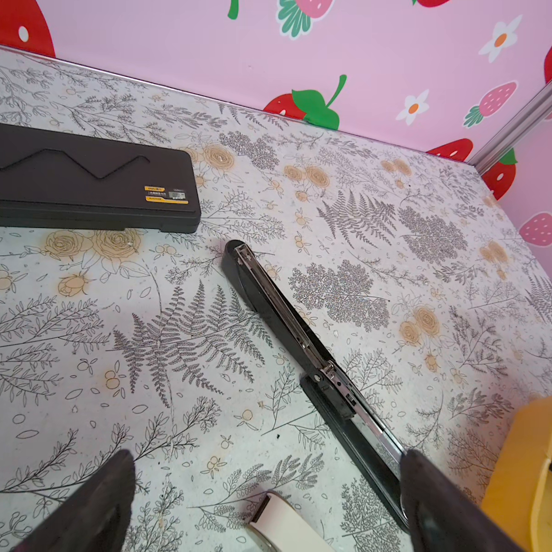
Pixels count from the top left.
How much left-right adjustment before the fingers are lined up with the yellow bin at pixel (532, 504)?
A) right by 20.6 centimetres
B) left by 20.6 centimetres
A
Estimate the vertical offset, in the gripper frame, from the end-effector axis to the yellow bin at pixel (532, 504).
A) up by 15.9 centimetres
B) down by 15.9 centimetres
B
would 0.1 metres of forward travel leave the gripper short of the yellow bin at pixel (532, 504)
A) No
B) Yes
A
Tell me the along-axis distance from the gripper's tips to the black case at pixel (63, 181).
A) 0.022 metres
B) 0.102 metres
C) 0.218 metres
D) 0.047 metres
C
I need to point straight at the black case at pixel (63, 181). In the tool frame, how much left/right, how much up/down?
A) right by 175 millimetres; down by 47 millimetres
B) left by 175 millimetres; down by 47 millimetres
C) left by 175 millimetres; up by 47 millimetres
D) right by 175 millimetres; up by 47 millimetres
C
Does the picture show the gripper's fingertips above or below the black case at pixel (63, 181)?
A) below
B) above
A
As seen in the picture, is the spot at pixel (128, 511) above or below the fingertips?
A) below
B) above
A
